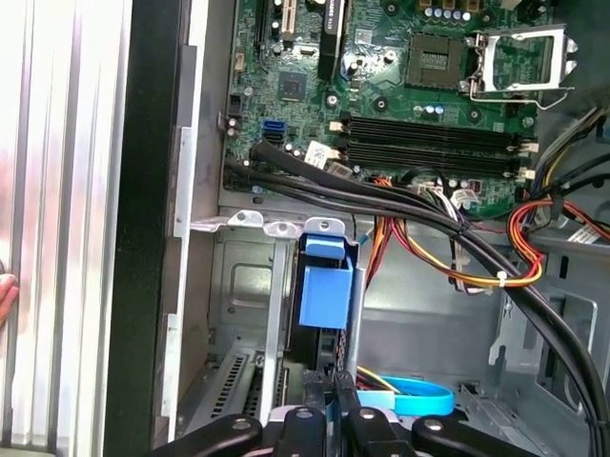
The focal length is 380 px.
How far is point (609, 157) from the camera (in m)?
0.276
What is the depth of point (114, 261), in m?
0.146
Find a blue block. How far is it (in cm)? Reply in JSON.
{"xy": [327, 286], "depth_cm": 16.4}
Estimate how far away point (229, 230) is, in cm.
31.6
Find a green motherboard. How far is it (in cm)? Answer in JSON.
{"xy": [276, 83], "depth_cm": 29.5}
